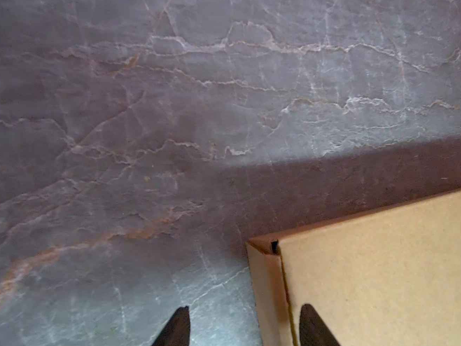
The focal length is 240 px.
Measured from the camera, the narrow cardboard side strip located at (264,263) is 11.0cm away.
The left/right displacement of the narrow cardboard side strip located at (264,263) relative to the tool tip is 1.0cm right.
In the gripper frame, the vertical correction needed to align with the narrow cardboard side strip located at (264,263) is 0.8cm up.
